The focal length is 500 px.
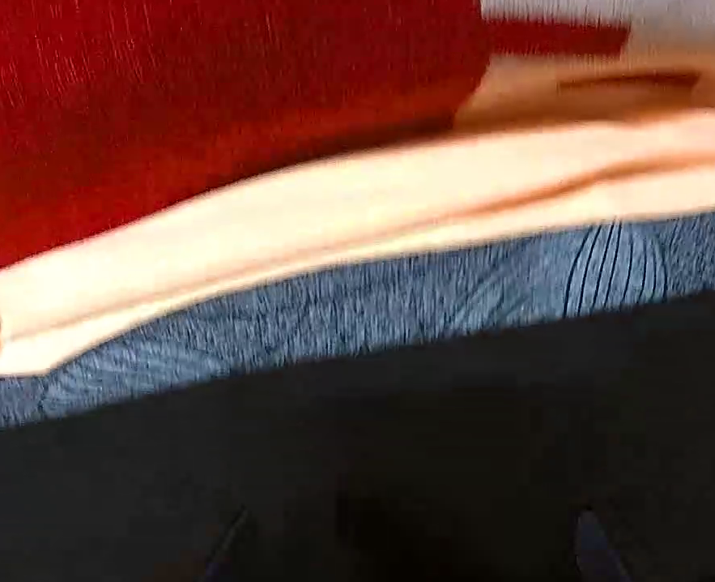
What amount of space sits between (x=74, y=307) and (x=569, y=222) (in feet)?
0.736

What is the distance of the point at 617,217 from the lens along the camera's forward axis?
0.187 metres

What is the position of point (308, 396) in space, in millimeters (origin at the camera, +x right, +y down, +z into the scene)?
(-19, 39, 181)

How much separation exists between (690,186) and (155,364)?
0.248 m

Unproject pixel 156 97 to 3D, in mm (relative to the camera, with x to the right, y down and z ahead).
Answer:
(-67, -66, 147)

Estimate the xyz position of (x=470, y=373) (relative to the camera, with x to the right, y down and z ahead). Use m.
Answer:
(0.041, 0.029, 0.174)

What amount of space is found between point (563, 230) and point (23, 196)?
0.223 metres

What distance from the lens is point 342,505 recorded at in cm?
16.3

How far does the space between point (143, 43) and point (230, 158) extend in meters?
0.057

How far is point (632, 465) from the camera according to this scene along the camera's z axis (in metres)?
0.150

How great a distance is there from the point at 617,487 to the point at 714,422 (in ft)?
0.164

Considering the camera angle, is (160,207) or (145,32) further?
(160,207)

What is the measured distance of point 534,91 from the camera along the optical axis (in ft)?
0.539

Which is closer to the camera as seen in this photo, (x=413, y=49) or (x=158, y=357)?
(x=413, y=49)

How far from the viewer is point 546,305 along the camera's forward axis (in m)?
0.179

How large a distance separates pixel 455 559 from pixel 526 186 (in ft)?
0.477

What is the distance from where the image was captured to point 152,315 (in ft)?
0.678

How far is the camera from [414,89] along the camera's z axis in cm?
15.8

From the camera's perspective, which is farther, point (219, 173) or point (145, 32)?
point (219, 173)

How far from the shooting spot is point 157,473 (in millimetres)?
180

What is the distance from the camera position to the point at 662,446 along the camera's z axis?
5.94 inches
